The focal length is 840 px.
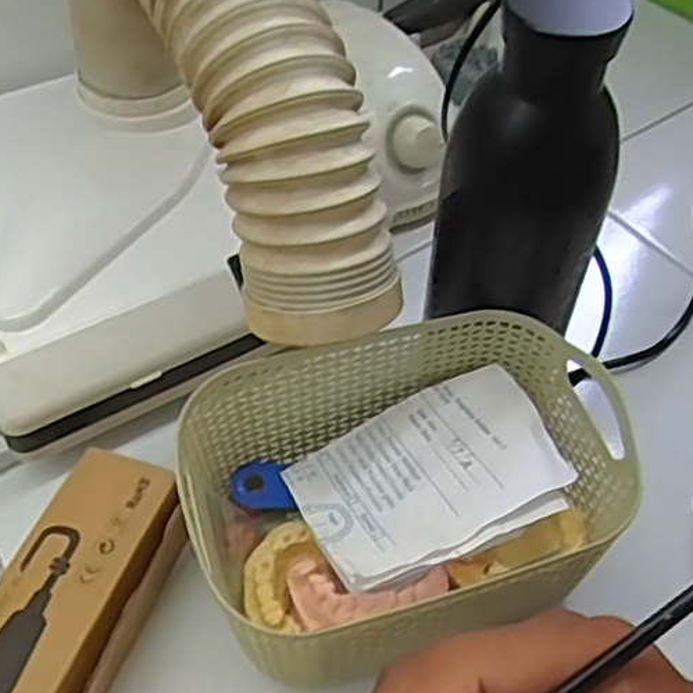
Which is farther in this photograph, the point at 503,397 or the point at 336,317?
the point at 503,397

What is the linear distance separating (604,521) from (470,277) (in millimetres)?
121

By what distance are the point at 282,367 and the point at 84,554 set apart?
0.357 feet

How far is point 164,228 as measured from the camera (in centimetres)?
41.1

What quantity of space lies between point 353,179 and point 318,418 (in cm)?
12.9

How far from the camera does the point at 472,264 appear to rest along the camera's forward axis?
372 millimetres

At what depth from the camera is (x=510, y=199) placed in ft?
1.130

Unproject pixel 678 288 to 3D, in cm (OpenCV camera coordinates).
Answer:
(20.4, -3.6, 50.6)

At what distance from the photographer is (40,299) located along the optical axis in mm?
390

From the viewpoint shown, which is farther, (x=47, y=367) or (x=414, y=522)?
(x=47, y=367)

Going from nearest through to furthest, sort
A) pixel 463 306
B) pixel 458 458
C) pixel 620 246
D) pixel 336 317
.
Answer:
pixel 336 317
pixel 458 458
pixel 463 306
pixel 620 246

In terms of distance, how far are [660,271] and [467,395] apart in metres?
0.214

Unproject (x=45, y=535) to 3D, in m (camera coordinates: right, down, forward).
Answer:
(-0.122, 0.077, 0.349)

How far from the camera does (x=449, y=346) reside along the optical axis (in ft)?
1.245

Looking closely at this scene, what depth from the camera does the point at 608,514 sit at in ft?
1.127

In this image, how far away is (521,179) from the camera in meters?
0.336

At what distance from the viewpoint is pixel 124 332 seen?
1.264ft

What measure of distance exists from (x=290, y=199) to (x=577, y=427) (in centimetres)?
16.2

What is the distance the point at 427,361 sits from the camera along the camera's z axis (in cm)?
38.2

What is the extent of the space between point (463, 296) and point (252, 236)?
116mm

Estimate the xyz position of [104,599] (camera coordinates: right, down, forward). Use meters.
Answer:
(-0.093, 0.097, 0.328)

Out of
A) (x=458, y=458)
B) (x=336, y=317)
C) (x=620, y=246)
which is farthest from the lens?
(x=620, y=246)

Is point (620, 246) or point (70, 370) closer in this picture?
point (70, 370)
